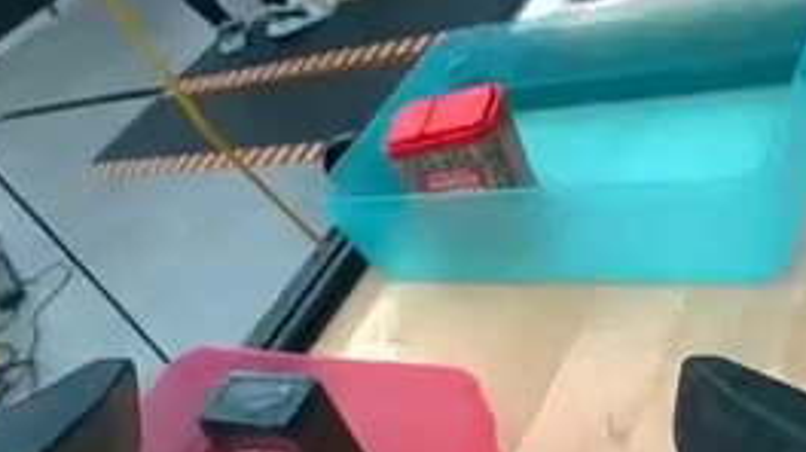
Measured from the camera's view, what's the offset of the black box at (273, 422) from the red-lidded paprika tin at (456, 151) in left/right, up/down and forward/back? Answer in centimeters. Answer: 9.5 to the left / 12.3 down / 13.6 back
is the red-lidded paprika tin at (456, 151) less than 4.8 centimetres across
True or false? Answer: False
